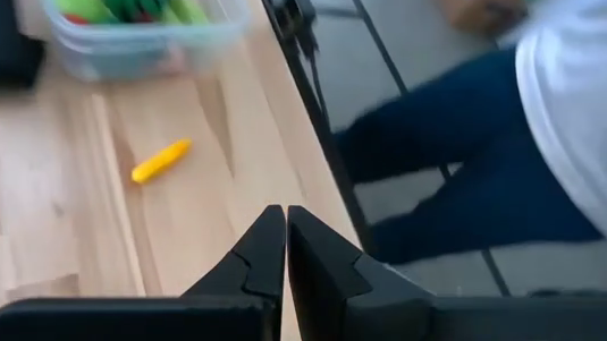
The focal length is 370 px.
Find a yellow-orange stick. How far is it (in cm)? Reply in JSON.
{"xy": [173, 152], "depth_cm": 33.4}
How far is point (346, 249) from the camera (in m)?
0.076
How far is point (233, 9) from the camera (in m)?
0.353
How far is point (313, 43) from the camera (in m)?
0.452
